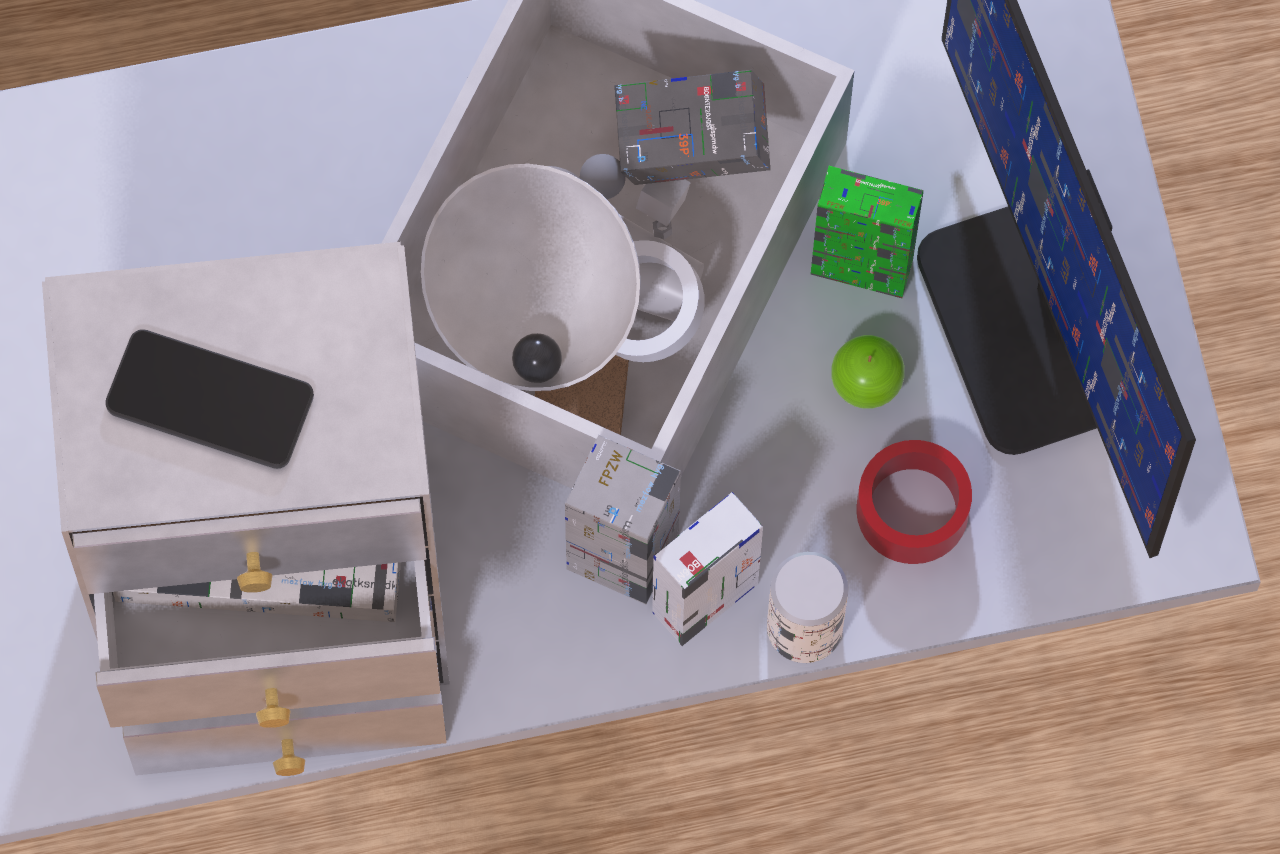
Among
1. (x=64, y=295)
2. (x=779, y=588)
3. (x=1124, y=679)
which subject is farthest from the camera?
(x=1124, y=679)

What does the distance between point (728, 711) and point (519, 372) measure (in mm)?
906

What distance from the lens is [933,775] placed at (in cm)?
536.0

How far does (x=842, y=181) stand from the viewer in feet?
15.025

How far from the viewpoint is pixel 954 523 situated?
4613 mm

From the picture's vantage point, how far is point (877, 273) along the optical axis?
4687 mm

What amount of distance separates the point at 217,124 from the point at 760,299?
1.712 feet

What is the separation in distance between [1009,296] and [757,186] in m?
0.247

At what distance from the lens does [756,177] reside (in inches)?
187.52

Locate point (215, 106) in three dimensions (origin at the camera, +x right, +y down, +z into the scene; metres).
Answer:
(-0.382, -0.288, 4.786)

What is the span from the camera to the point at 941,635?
4631 mm

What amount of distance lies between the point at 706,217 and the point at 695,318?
17.0 centimetres

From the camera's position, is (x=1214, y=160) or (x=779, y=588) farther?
(x=1214, y=160)

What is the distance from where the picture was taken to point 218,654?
433.7cm

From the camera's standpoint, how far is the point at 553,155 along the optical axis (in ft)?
15.646

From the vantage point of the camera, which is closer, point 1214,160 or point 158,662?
point 158,662

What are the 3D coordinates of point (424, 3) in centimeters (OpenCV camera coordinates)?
(-22.8, -44.8, 562.5)
